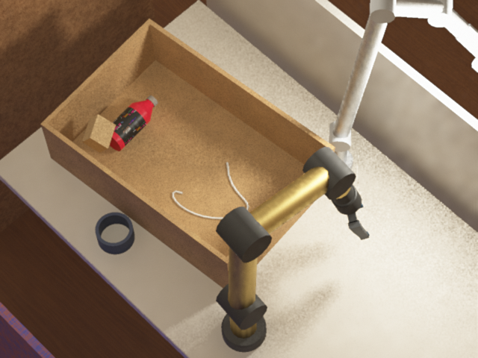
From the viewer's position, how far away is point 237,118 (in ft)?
12.802

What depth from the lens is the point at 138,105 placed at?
3856 mm

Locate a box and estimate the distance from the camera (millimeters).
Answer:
(98, 133), 3761 millimeters

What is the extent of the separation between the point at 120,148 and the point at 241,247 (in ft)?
2.546

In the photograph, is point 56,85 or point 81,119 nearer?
point 81,119

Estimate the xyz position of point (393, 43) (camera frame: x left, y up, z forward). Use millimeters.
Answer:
(-496, 436, 4896)

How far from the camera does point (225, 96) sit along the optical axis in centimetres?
385.9

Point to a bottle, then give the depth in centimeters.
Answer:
(131,122), 383.7 centimeters

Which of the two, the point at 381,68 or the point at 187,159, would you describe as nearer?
the point at 381,68

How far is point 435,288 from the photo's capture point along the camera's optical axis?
3655 mm

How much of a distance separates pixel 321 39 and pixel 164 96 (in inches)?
18.04

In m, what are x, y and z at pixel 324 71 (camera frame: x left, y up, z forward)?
(-0.217, 0.274, 3.867)

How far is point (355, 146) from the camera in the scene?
385.3cm

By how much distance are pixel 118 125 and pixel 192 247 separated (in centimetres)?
41.7

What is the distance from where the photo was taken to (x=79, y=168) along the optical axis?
3.766 metres

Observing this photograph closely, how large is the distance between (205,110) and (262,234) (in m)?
0.827

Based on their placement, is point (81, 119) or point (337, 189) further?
point (81, 119)

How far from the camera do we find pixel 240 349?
140.84 inches

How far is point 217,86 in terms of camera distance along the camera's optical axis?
3843 mm
